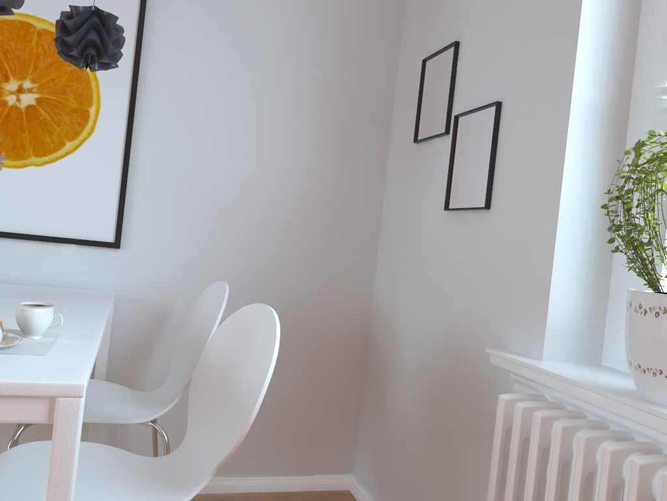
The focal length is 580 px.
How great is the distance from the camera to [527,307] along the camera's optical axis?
151 cm

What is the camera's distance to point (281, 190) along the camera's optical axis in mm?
2351

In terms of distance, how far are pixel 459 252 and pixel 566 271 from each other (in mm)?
443

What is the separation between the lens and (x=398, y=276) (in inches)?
89.3

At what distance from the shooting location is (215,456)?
130 cm

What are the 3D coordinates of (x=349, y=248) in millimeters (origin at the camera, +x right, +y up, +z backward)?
(141, -18, -2447)

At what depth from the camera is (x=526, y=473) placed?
1258mm

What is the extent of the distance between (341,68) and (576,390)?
163cm

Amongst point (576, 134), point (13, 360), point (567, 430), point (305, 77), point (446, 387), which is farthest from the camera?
point (305, 77)

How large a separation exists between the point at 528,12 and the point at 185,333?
1521mm

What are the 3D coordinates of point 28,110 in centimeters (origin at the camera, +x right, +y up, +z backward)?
(-103, 48, -206)

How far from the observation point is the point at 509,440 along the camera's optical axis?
1.37 meters

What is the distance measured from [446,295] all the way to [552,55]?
0.79 metres

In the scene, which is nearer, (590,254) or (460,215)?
(590,254)

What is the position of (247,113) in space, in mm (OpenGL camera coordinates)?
(-272, 520, -2299)

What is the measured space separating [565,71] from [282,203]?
3.95ft

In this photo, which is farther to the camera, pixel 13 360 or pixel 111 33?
pixel 111 33

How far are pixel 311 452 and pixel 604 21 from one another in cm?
189

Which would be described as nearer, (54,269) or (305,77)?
(54,269)

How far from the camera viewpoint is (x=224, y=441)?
1.30 meters

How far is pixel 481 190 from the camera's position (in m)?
1.76

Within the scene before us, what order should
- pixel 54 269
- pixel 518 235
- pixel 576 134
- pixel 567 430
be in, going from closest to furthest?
pixel 567 430, pixel 576 134, pixel 518 235, pixel 54 269

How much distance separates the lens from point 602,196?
1.47 metres
